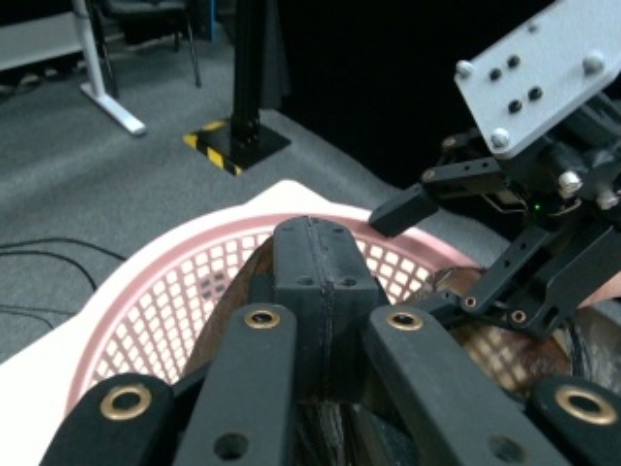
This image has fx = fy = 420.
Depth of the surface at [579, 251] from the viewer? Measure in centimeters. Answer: Somewhere near 18.3 centimeters.
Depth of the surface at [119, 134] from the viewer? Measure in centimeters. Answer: Somewhere near 179.9 centimeters.
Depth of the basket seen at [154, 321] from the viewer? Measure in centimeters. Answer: Somewhere near 27.0 centimeters.
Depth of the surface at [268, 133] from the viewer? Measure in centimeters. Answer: Somewhere near 190.6 centimeters.
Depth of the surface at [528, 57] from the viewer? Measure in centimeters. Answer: Somewhere near 17.1 centimeters.
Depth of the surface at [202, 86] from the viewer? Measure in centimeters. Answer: Somewhere near 219.1 centimeters.
